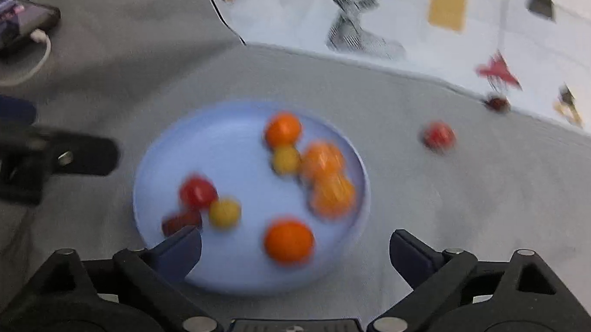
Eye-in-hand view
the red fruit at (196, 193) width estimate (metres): 0.028
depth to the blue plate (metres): 0.310
